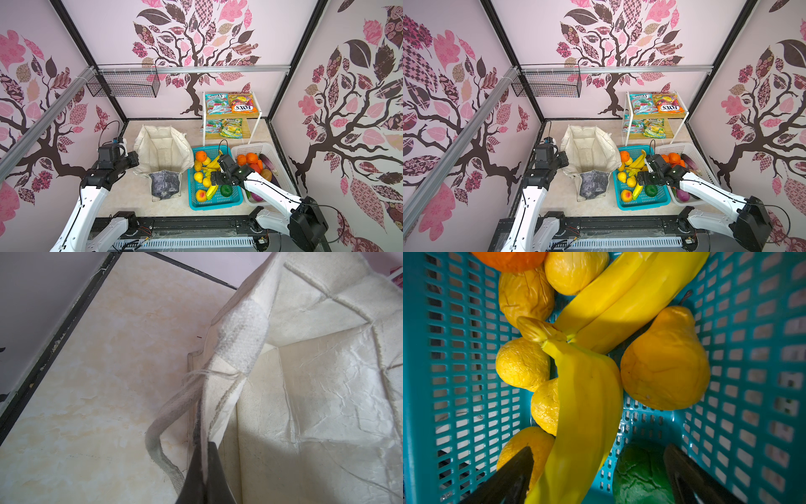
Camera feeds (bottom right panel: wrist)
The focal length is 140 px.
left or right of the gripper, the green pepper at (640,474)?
right
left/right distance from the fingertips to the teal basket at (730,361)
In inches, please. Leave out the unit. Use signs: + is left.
-3.4
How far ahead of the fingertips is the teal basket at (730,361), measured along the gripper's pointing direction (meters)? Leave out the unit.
0.021
